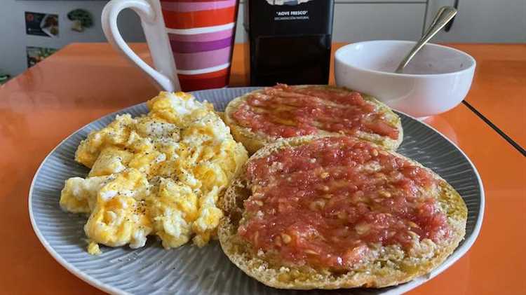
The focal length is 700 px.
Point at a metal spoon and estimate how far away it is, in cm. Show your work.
Pixel: (429, 33)
Endpoints: (395, 72), (452, 7)
Span in pixels = sqrt((452 - 395)**2 + (72 - 7)**2) = 86 px
Physical span ~ 6.8 cm
Distance = focal length * physical span / span in pixels = 700 * 6.8 / 86 = 55.3 cm
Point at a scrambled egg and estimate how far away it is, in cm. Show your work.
Pixel: (156, 175)
Endpoints: (84, 225), (228, 132)
Span in pixels = sqrt((228 - 84)**2 + (225 - 132)**2) = 171 px
Physical span ~ 9.9 cm
Distance = focal length * physical span / span in pixels = 700 * 9.9 / 171 = 40.5 cm
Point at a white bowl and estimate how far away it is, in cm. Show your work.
Pixel: (417, 79)
Endpoints: (334, 65), (470, 85)
Span in pixels = sqrt((470 - 334)**2 + (85 - 65)**2) = 137 px
Physical span ~ 10.0 cm
Distance = focal length * physical span / span in pixels = 700 * 10.0 / 137 = 51.1 cm
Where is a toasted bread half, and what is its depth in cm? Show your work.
Pixel: (357, 275)
Endpoints: (218, 235), (456, 247)
Span in pixels = sqrt((456 - 218)**2 + (247 - 235)**2) = 238 px
Physical span ~ 12.1 cm
Distance = focal length * physical span / span in pixels = 700 * 12.1 / 238 = 35.6 cm
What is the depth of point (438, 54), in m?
0.547
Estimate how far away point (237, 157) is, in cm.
42.8
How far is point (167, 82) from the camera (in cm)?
53.7
